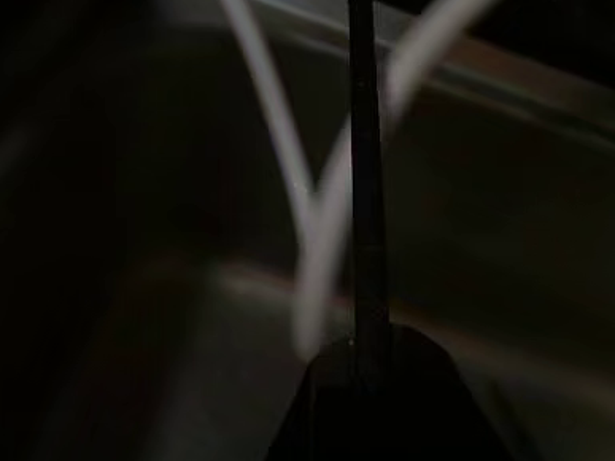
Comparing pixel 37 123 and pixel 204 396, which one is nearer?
pixel 37 123

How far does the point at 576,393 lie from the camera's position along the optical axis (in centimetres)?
44.1

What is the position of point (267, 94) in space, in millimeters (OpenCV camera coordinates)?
(-19, -63, 304)

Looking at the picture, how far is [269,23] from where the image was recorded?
306 mm

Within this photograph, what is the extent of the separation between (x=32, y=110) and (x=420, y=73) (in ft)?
0.51

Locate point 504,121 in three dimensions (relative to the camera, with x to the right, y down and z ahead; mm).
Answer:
(92, -51, 299)

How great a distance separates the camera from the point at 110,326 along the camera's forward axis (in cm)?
39.3

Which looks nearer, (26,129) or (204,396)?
(26,129)

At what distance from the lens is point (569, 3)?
0.32m

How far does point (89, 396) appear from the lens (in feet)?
1.23

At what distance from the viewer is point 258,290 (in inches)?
17.19

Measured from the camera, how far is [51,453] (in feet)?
1.14

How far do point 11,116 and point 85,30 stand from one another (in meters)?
0.06

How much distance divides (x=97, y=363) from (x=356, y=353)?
32.8 cm

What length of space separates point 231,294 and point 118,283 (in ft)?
0.24

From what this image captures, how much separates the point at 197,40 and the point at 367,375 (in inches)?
10.28

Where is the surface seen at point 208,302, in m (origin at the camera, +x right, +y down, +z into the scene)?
(-0.066, 0.048, 0.427)

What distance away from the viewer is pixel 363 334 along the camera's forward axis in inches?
3.53

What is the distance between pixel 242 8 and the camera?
0.30 meters

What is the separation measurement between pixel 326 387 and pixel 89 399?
1.076ft

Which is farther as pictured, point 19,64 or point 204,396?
point 204,396
